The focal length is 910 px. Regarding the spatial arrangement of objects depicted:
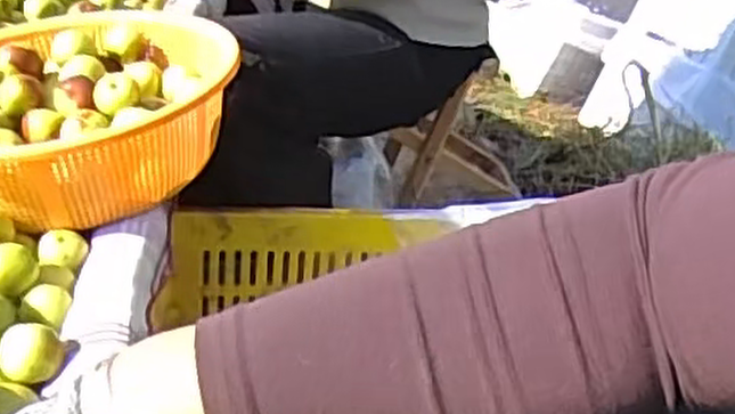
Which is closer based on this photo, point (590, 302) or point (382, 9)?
point (590, 302)

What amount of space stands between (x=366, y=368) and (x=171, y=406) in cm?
7.2

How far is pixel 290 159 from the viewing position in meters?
0.926

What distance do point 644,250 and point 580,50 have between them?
5.530 ft

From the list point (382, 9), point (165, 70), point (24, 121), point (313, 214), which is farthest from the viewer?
point (382, 9)

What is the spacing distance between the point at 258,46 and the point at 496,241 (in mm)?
579

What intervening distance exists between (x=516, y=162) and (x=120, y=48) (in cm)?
95.4

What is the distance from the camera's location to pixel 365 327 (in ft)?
1.108

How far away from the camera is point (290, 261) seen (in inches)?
38.50

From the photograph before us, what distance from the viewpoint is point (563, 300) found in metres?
0.332

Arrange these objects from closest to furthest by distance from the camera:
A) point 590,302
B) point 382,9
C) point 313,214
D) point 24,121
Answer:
point 590,302 → point 24,121 → point 313,214 → point 382,9

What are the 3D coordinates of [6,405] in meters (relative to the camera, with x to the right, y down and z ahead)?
(-0.197, 0.108, 0.509)

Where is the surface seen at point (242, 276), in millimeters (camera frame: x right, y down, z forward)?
(-132, 73, 969)

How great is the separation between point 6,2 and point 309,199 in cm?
37.2

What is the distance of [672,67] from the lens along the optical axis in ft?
5.389

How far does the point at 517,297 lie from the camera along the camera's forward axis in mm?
334

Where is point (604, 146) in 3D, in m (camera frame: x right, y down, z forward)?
(0.398, -0.102, 1.514)

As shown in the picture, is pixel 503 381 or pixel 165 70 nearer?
pixel 503 381

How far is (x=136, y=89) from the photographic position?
2.281ft

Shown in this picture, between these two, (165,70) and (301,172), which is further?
(301,172)

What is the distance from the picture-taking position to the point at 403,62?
1.055m

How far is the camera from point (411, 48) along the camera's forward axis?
1.067 meters
